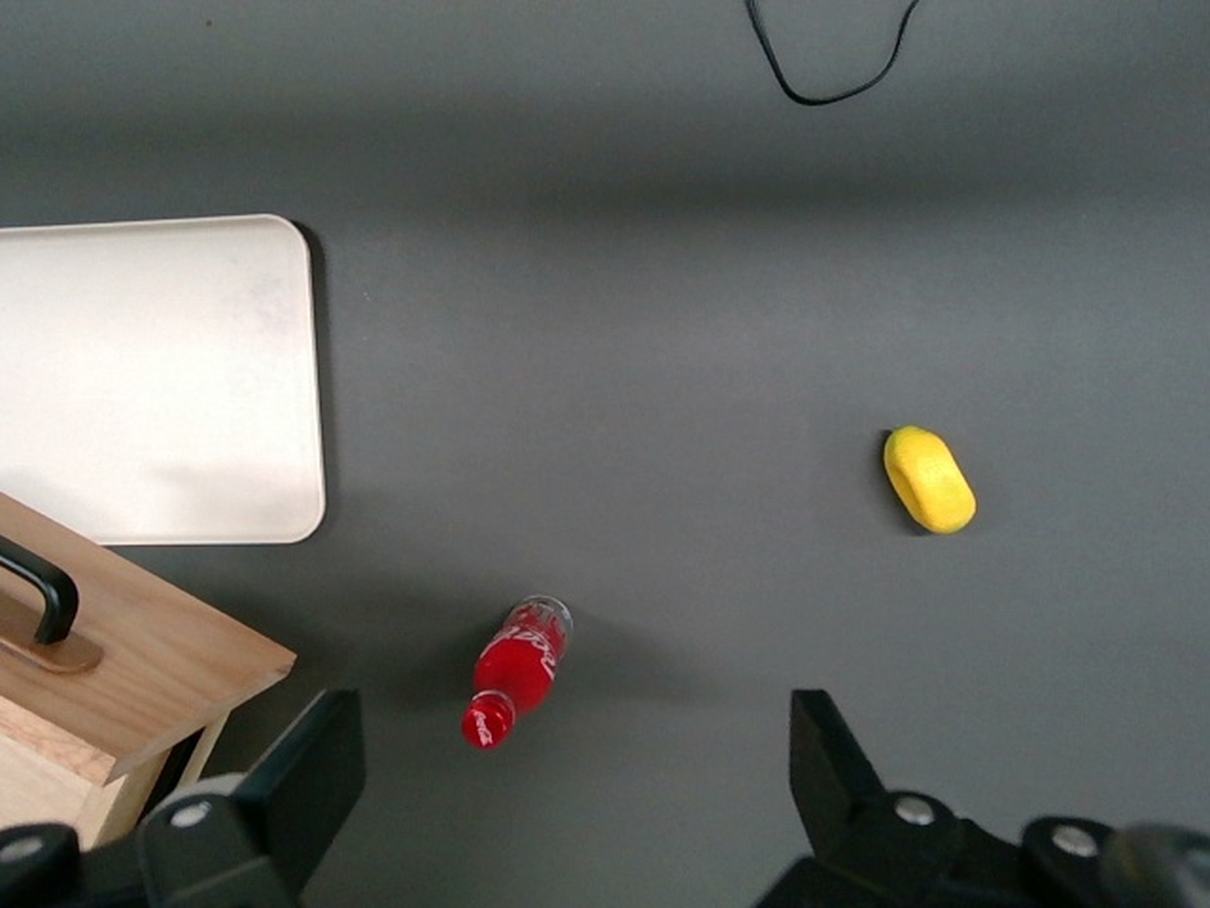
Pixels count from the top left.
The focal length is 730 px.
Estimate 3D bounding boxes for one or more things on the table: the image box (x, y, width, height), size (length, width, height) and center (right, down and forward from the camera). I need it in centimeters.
red soda bottle: [461, 596, 112, 153]; [4.7, 4.2, 18.7]; [-5.5, 13.9, 51.2] cm
yellow lemon: [883, 426, 93, 107]; [8.1, 4.2, 5.3]; [23.9, 1.8, 54.5] cm

